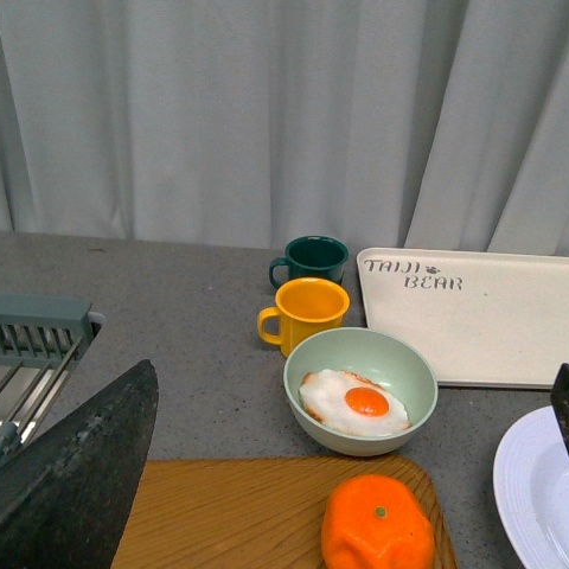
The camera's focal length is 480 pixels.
**The orange at <375, 526>: which way does the plate at <541, 536> have to move to get there, right or left?
1: left 2: right**
1

**In the image, which vertical direction moves the gripper away from the plate at <541, 536>?
1: down 2: up**
2

